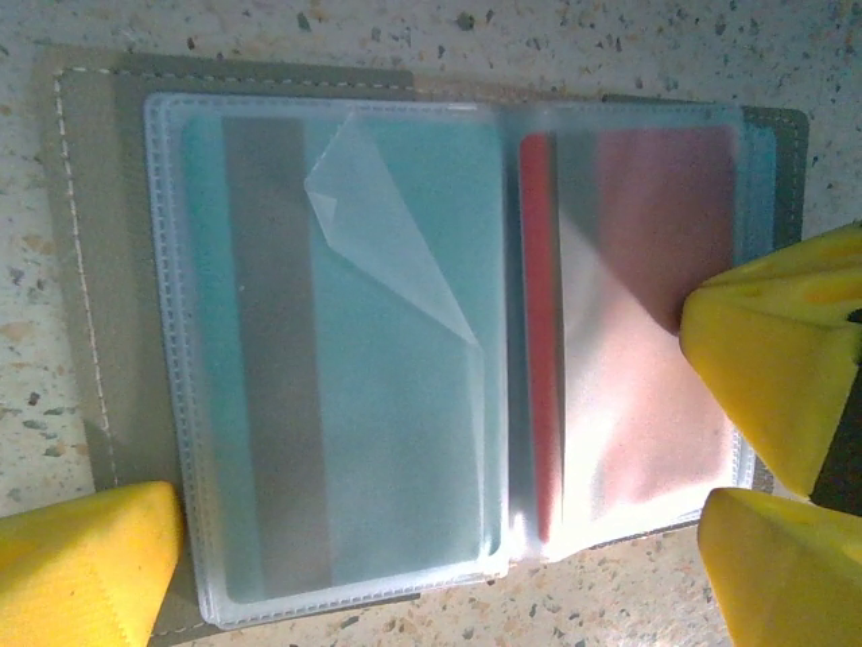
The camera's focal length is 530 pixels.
> Rotate the picture 270 degrees clockwise. Does the credit cards at 391,445 end up above or below the red card at 647,256?
Below.
> If the credit cards at 391,445 were slid straight toward the red card at 647,256, would it move left or right across the image?
Right.
